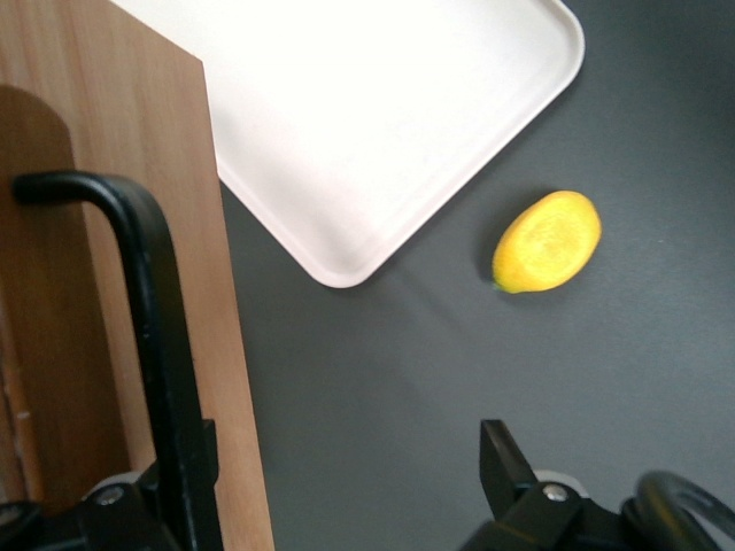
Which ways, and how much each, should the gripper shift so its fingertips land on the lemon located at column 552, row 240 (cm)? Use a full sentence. From the current fingertip position, the lemon located at column 552, row 240 is reached by moving 13.2cm to the right, 5.8cm up and 15.7cm forward.
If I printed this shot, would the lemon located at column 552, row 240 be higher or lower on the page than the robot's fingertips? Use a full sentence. In the shot, the lemon located at column 552, row 240 appears higher than the robot's fingertips.
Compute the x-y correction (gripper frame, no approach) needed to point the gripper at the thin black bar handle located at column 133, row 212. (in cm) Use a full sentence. The in-plane displacement between the gripper axis and the thin black bar handle located at column 133, row 212 amounts to 4.6cm to the left and 7.4cm up.
